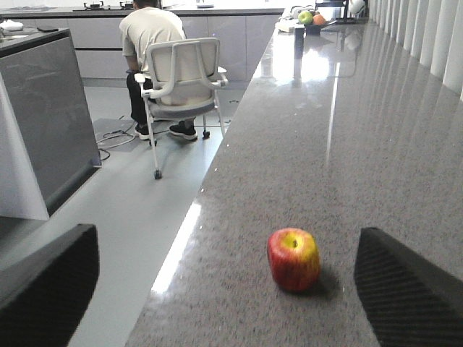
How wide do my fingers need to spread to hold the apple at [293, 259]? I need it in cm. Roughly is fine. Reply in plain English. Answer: To fit around the apple at [293, 259], the fingers should spread 6 centimetres.
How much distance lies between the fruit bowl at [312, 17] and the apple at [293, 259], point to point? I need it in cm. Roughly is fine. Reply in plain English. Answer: The 3D distance between the fruit bowl at [312, 17] and the apple at [293, 259] comes to 205 centimetres.
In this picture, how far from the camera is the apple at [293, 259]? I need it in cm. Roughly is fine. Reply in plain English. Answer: The apple at [293, 259] is at a depth of 44 centimetres.
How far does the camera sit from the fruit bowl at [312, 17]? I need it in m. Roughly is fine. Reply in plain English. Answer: Looking through the camera, the fruit bowl at [312, 17] is about 2.18 metres away.
